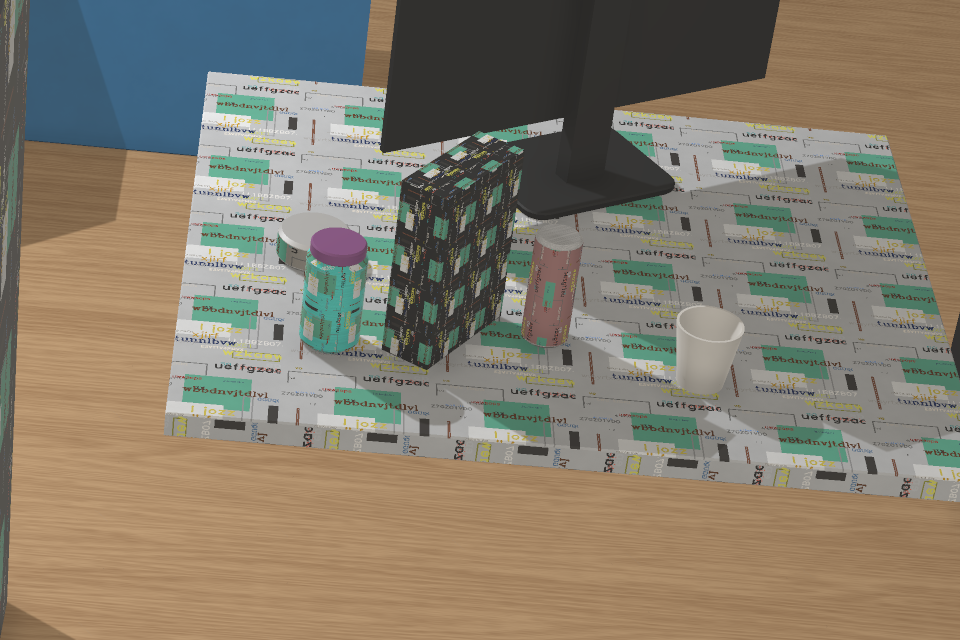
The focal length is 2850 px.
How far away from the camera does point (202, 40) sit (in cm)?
510.2

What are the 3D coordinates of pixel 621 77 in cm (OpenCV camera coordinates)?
(17.2, -29.5, 345.7)

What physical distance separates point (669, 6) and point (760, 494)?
1292 mm

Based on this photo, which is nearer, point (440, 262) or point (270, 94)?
point (440, 262)

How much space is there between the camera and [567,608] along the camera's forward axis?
4221 millimetres

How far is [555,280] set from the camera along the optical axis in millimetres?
3108

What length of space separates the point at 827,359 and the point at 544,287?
344mm

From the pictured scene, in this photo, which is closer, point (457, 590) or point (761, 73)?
point (761, 73)

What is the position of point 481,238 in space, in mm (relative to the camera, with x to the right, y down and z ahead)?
(2, -88, 3083)

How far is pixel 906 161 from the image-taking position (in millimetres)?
5547

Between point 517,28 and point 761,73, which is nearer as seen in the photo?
point 517,28

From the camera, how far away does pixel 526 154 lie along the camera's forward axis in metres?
3.511

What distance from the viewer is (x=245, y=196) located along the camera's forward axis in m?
3.363

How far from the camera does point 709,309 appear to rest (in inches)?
123.24

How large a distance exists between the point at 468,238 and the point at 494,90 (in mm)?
353

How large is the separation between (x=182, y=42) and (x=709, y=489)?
1.315m

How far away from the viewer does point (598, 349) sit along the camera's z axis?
3171 millimetres

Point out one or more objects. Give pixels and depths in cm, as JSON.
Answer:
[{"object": "monitor", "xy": [565, 76], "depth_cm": 340.6}, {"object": "cup", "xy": [706, 347], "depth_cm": 307.4}]
